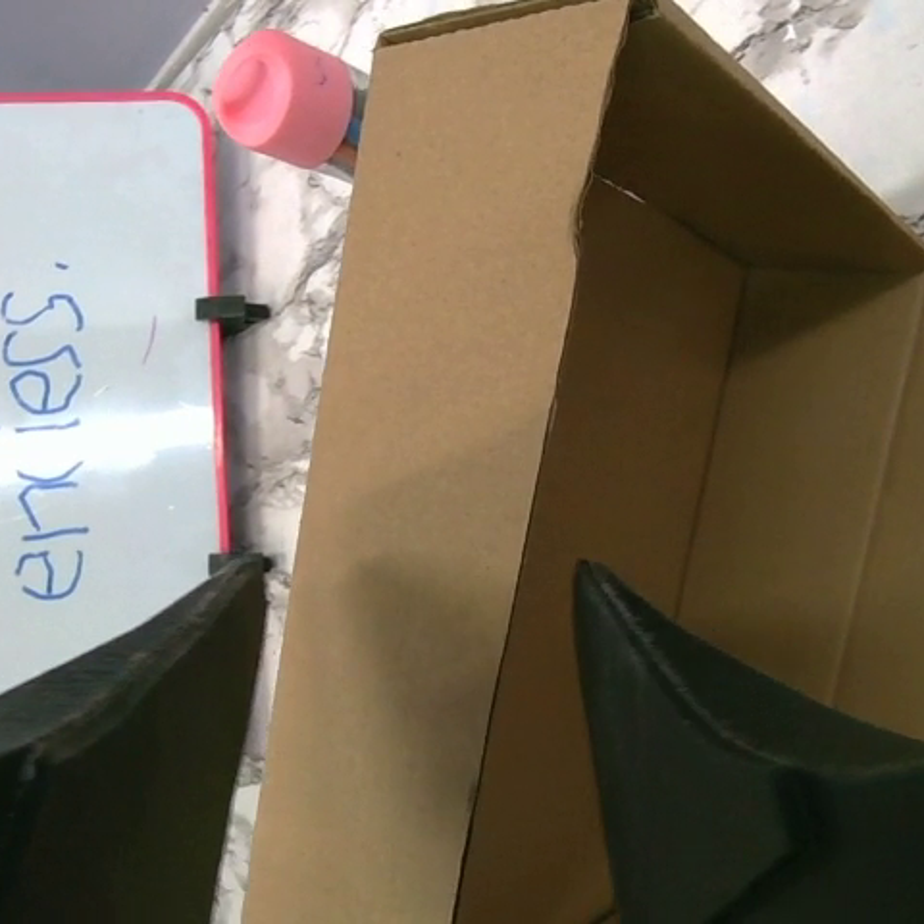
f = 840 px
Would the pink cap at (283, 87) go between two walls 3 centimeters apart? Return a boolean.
false
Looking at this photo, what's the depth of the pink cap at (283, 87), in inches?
roughly 11.3 inches
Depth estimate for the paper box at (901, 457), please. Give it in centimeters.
roughly 26.0 centimeters
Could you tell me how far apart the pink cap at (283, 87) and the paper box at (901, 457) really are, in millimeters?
roughly 239 millimeters
